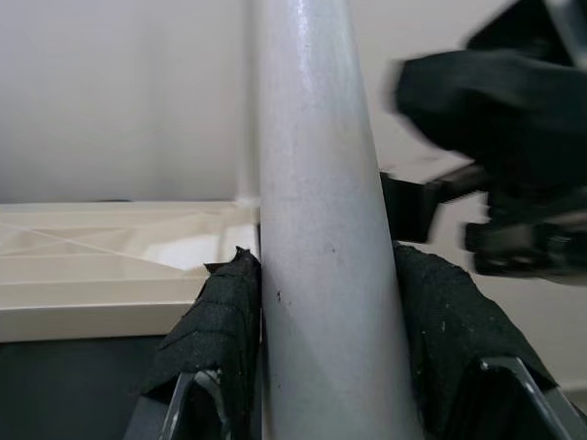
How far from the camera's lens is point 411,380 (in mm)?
79

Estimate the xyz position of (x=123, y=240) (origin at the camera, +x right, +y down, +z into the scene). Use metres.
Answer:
(-0.251, 0.031, 0.586)

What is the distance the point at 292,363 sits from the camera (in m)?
0.080

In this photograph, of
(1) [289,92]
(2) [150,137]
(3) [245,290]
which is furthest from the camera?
(2) [150,137]

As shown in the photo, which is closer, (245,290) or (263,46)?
(245,290)

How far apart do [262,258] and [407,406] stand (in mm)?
45

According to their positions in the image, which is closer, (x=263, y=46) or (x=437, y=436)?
(x=437, y=436)

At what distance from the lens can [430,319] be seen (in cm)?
7.2

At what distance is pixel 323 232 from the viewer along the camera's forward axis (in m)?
0.087

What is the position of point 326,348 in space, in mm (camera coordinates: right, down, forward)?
(6, 25, 78)

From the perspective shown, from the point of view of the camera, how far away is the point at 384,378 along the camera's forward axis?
77 mm

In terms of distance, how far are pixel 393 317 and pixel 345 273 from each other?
0.045 ft

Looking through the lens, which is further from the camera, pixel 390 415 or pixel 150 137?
pixel 150 137

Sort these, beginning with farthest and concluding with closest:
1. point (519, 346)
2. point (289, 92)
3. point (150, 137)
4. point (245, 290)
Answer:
point (150, 137)
point (289, 92)
point (245, 290)
point (519, 346)

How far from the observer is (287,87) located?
101 millimetres

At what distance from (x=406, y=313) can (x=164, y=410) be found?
5.2cm

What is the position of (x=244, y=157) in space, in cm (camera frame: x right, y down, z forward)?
(-8.7, -11.0, 70.1)

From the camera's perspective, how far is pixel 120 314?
0.398m

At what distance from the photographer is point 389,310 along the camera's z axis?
83 mm

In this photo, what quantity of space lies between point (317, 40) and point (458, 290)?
7.5 cm

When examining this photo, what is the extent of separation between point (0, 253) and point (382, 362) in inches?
24.22

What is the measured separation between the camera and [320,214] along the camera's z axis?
0.290ft
